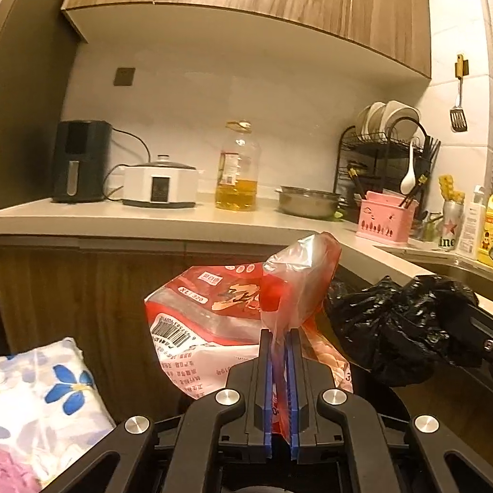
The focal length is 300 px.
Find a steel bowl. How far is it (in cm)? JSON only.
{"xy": [308, 201], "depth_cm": 113.6}
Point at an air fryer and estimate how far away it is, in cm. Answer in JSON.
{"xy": [81, 161], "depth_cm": 80.4}
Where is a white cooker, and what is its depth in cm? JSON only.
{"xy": [159, 187], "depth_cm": 86.9}
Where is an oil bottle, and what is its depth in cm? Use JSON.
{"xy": [237, 166], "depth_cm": 102.7}
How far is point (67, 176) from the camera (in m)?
0.776
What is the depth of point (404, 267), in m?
0.506
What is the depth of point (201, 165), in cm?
118.2
